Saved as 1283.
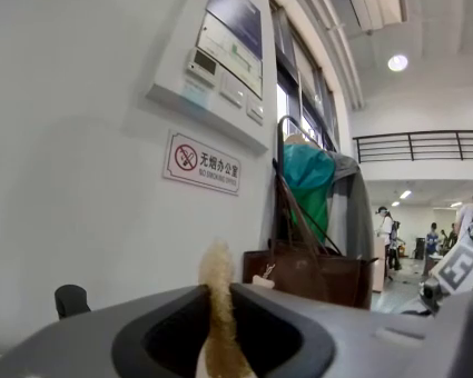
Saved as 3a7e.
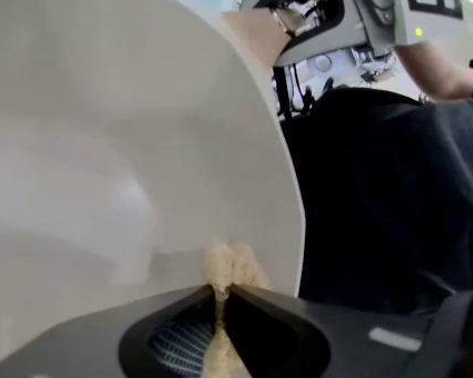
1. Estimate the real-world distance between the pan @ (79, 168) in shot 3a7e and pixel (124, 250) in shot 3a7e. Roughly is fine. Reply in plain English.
Taking depth into account, the pan @ (79, 168) in shot 3a7e and pixel (124, 250) in shot 3a7e are 7cm apart.
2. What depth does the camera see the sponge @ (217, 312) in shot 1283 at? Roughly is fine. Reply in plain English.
Judging by eye, the sponge @ (217, 312) in shot 1283 is 9cm from the camera.
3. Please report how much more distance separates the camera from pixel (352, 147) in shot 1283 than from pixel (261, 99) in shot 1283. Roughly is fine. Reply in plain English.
Along the optical axis, pixel (352, 147) in shot 1283 is offset behind pixel (261, 99) in shot 1283 by 308cm.
